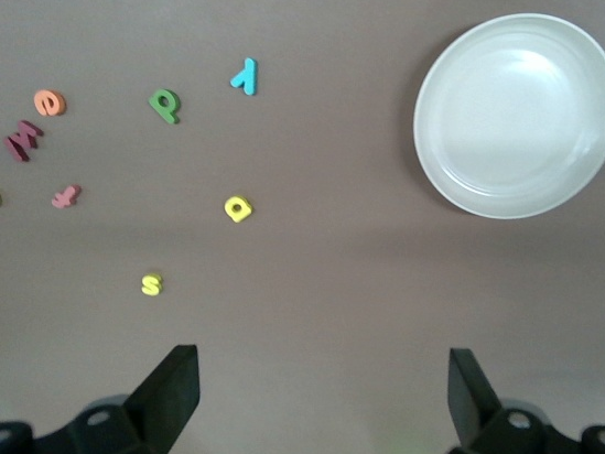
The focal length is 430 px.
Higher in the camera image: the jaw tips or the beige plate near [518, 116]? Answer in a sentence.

The beige plate near [518, 116] is higher in the camera image.

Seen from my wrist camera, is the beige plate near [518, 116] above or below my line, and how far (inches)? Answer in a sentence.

In the gripper's frame, the beige plate near [518, 116] sits relative to its pointing line, up or down, at 4.5 in up.

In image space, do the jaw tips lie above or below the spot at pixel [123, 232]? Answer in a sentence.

The jaw tips appear below the spot at pixel [123, 232] in the photo.

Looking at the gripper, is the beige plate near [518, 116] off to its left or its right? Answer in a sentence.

In this image, the beige plate near [518, 116] sits on the gripper's right.

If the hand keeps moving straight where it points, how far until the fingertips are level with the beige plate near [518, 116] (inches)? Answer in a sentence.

For the fingertips to be even with the beige plate near [518, 116], the arm must advance 11.1 in.

